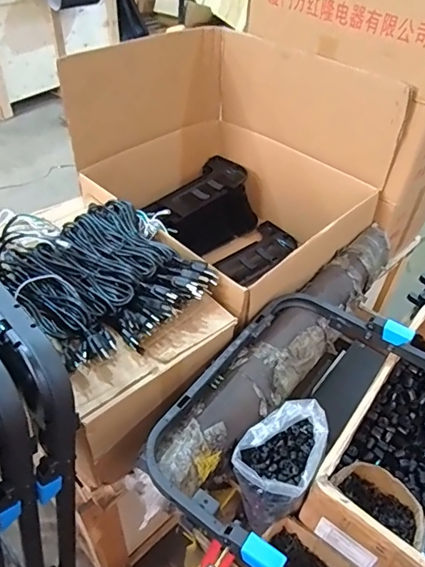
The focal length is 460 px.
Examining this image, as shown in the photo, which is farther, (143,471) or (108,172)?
(108,172)

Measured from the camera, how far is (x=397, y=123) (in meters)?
1.046

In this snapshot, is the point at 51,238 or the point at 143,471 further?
the point at 51,238

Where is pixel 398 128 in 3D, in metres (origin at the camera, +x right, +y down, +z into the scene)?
(0.426, -0.356, 1.049)

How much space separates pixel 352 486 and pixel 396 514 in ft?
0.275

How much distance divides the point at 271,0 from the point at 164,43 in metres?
0.284

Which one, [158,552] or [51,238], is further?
[158,552]

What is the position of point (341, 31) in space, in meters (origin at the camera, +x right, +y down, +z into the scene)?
(0.289, -0.565, 1.030)

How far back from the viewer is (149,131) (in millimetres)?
1357

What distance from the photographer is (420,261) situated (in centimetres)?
230.2

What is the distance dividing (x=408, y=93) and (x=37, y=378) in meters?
0.937

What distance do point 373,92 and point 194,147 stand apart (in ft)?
1.854

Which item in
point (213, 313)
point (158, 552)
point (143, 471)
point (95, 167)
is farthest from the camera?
point (158, 552)

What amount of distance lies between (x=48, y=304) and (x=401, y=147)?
854 mm

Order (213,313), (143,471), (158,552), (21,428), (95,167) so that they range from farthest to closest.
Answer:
(158,552) > (95,167) > (213,313) > (143,471) > (21,428)

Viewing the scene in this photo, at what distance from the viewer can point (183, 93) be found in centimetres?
131.8

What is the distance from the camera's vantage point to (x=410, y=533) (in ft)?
2.518

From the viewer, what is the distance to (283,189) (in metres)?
1.404

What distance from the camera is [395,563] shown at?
2.197ft

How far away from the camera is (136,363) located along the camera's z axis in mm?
808

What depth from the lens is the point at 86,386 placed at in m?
0.755

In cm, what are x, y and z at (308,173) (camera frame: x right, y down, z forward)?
(28.0, -31.9, 133.6)

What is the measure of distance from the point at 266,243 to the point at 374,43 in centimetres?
59.8
